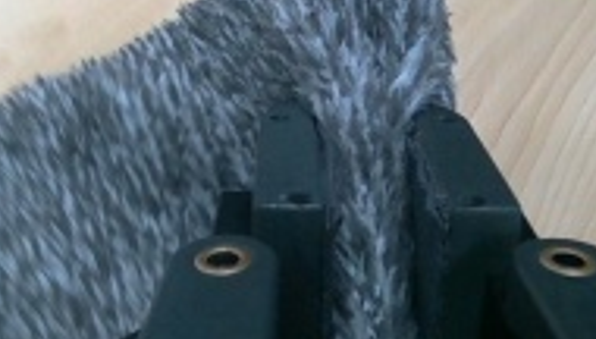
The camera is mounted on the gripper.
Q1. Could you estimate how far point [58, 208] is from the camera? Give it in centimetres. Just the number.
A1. 14.5

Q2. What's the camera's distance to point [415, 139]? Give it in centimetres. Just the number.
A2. 10.1

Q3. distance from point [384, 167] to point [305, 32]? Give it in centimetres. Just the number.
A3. 3.5

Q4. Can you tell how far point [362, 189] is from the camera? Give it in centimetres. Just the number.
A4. 10.0

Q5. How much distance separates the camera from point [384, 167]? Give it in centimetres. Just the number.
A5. 10.2

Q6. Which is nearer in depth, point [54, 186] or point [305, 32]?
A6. point [305, 32]

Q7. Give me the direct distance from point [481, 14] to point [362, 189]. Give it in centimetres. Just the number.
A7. 23.5

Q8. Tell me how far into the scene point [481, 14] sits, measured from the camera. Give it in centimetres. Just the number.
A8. 31.0

